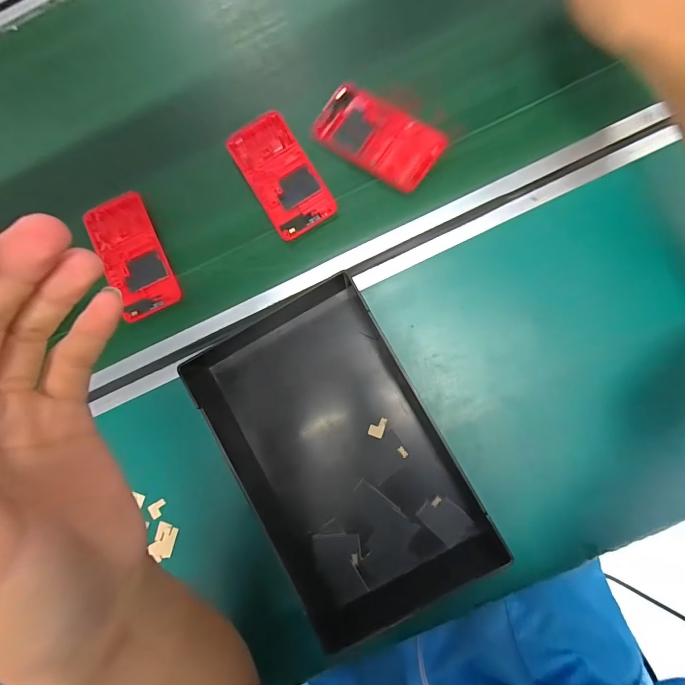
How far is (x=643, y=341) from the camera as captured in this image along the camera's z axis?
33.5 cm

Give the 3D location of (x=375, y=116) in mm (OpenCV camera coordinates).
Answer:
(33, -221, 361)

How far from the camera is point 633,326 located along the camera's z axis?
337 millimetres

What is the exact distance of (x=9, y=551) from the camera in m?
0.10

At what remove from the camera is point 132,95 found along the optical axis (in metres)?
0.52

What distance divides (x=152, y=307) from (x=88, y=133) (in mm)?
309

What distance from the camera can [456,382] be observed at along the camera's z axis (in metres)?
0.34

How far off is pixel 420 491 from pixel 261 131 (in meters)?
0.37

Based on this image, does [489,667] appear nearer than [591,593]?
Yes

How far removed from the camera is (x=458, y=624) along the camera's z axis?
353mm

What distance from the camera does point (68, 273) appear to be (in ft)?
0.46

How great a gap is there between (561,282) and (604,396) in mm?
111

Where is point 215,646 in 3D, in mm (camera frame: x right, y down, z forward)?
(-82, 198, 240)

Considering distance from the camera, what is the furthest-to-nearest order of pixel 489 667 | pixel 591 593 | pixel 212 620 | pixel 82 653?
pixel 591 593, pixel 489 667, pixel 212 620, pixel 82 653

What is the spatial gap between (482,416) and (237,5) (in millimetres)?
696

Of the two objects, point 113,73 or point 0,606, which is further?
point 113,73

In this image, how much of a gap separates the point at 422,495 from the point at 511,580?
9.8 cm

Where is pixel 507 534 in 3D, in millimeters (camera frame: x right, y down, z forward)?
(143, 166, 321)

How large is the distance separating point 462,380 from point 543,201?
182mm

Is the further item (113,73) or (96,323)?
(113,73)

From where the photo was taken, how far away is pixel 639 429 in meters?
0.33

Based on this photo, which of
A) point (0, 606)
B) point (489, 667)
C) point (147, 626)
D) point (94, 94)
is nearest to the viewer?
point (0, 606)

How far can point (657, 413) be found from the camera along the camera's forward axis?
1.065 ft
